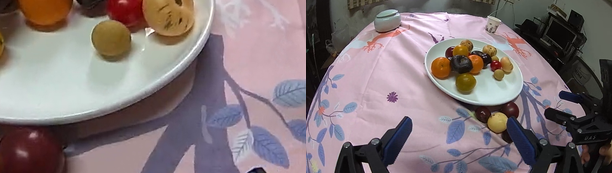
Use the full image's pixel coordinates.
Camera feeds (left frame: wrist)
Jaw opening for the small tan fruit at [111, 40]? Looks like 2.9 cm.
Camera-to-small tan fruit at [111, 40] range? The depth is 24.3 cm.
